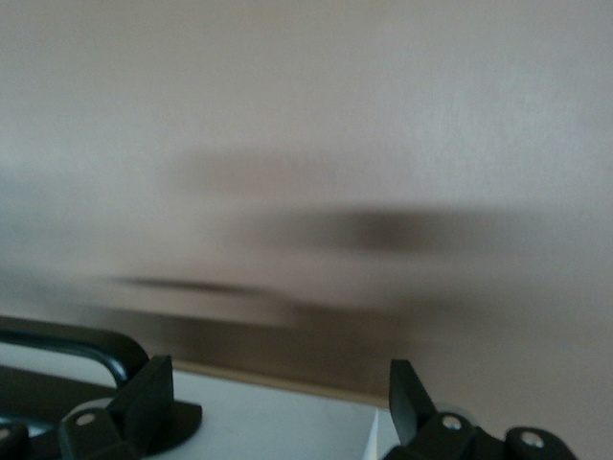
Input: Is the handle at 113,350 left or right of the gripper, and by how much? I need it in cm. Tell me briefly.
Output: For the handle at 113,350: 9.0 cm to the left.
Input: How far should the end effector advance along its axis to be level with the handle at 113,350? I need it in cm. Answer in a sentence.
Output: The handle at 113,350 is 2.6 cm ahead.
